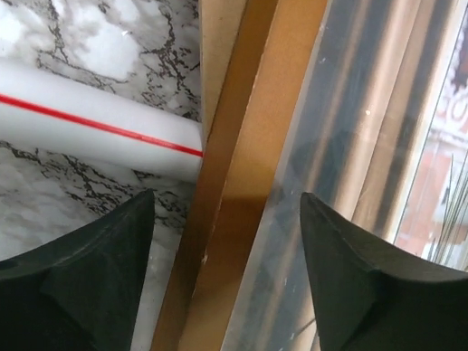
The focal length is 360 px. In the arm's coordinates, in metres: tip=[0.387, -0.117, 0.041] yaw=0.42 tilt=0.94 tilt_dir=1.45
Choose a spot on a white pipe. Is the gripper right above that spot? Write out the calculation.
White pipe: at (11, 101)
Going straight down, the gripper lands at: (226, 200)
Gap right in the picture ≈ -0.074 m
Gap up in the picture ≈ 0.040 m
Picture right, in the arm's axes = (cos(yaw), sin(yaw)) = (cos(0.42), sin(0.42)) = (0.913, 0.408)
Picture up, in the arm's axes = (-sin(yaw), cos(yaw)) = (-0.408, 0.913)
Move = gap right · picture right + gap up · picture up = -0.074 · (0.913, 0.408) + 0.040 · (-0.408, 0.913) = (-0.084, 0.006) m
Goal = tip + move = (0.387, -0.117) + (-0.084, 0.006) = (0.303, -0.111) m
Distance to move = √((-0.084)² + 0.006²) = 0.084 m
Lined up (within 0.02 m)? 0.084 ≥ 0.02, so no
